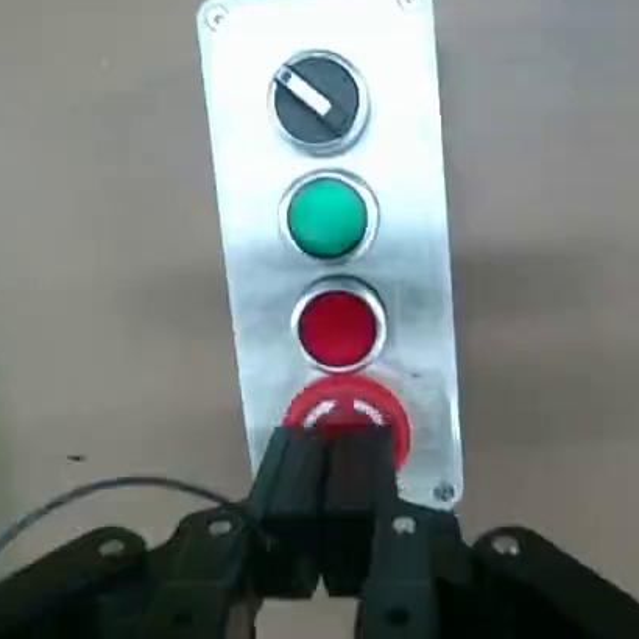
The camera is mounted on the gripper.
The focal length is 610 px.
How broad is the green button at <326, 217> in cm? approximately 2.3 cm
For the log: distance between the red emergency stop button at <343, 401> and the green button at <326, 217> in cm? approximately 5.4 cm
